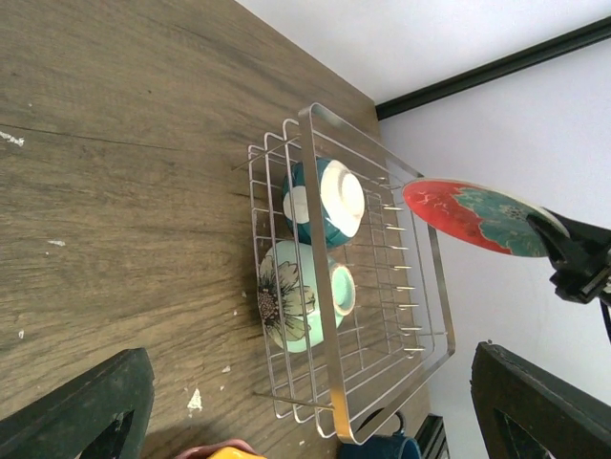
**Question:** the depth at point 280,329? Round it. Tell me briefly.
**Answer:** Along the camera's viewing axis, point 280,329 is 36 cm out.

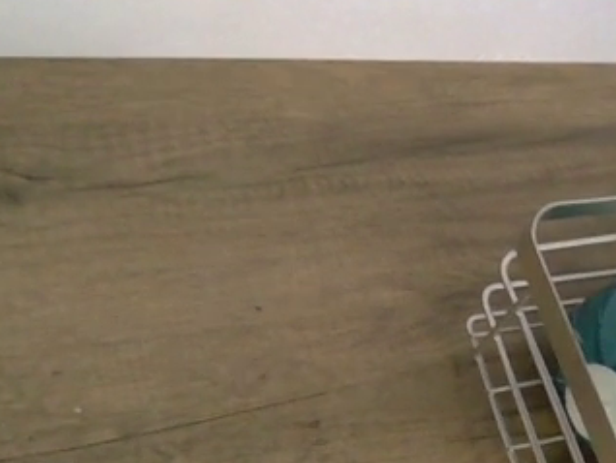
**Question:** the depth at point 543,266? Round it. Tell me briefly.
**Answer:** Along the camera's viewing axis, point 543,266 is 31 cm out.

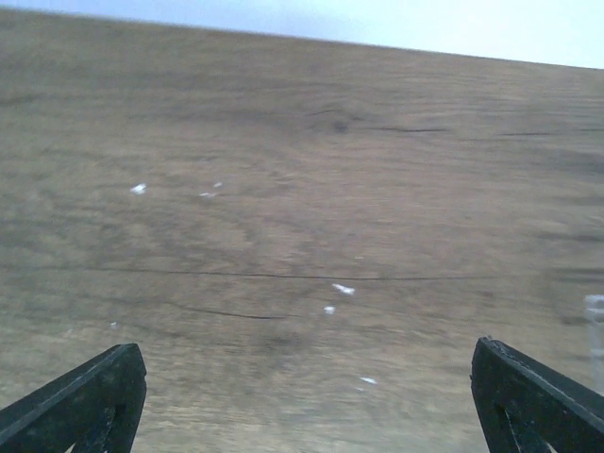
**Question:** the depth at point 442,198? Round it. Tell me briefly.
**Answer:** Along the camera's viewing axis, point 442,198 is 32 cm out.

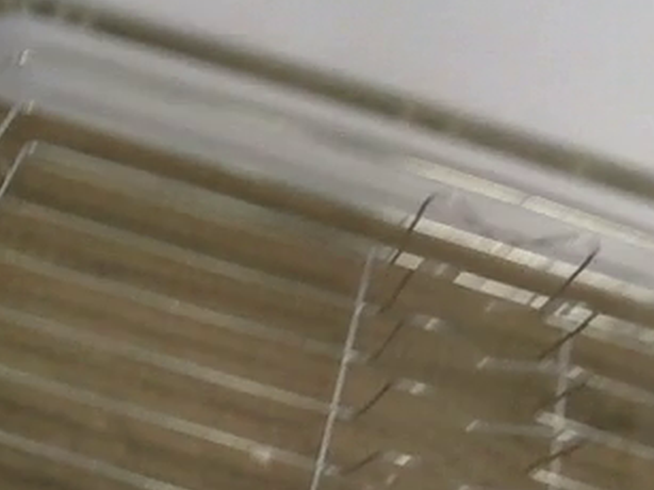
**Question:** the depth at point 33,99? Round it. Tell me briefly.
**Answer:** Along the camera's viewing axis, point 33,99 is 49 cm out.

